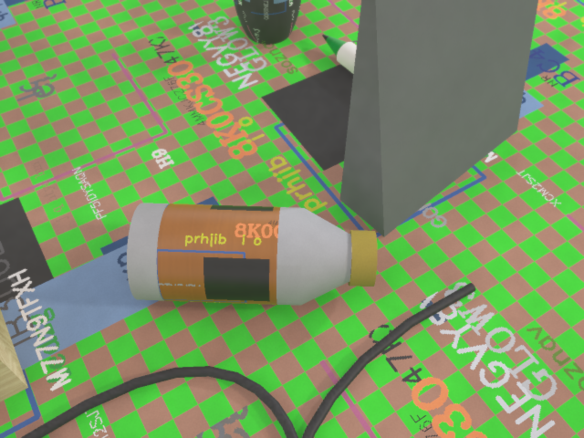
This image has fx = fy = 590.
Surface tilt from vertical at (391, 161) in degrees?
12°
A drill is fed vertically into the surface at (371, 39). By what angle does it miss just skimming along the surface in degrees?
0°
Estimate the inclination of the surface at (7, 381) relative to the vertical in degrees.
0°
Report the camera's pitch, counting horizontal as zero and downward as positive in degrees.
54°
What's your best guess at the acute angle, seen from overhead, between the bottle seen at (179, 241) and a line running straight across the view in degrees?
2°
